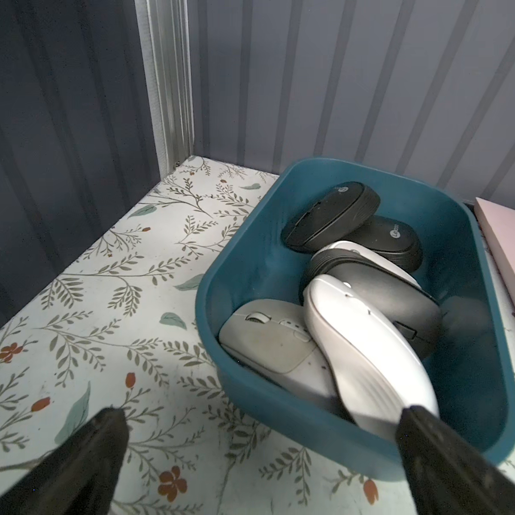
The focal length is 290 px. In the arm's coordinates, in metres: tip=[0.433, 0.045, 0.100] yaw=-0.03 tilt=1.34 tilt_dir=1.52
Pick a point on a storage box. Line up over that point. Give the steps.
Storage box: at (471, 276)
Where the gripper would land: (246, 496)
Offset right in the picture ≈ 0.155 m
Offset up in the picture ≈ 0.107 m
Picture right, in the arm's axes = (cos(yaw), sin(yaw)) = (cos(-0.03), sin(-0.03)) = (1.000, -0.030)
Picture up, in the arm's axes = (-sin(yaw), cos(yaw)) = (0.030, 1.000)
Move = offset right * picture right + offset up * picture up = 0.155 * (1.000, -0.030) + 0.107 * (0.030, 1.000) = (0.158, 0.102) m
Goal = tip + move = (0.433, 0.045) + (0.158, 0.102) = (0.591, 0.147) m
Distance to move = sqrt(0.158^2 + 0.102^2) = 0.188 m
Already lined up (within 0.02 m)? 0.188 >= 0.02, so no
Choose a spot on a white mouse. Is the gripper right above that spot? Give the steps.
White mouse: at (368, 348)
Where the gripper would land: (246, 496)
Offset right in the picture ≈ 0.057 m
Offset up in the picture ≈ 0.042 m
Picture right, in the arm's axes = (cos(yaw), sin(yaw)) = (cos(-0.03), sin(-0.03)) = (1.000, -0.030)
Picture up, in the arm's axes = (-sin(yaw), cos(yaw)) = (0.030, 1.000)
Move = offset right * picture right + offset up * picture up = 0.057 * (1.000, -0.030) + 0.042 * (0.030, 1.000) = (0.058, 0.040) m
Goal = tip + move = (0.433, 0.045) + (0.058, 0.040) = (0.491, 0.085) m
Distance to move = sqrt(0.058^2 + 0.040^2) = 0.070 m
Lined up (within 0.02 m)? 0.070 >= 0.02, so no
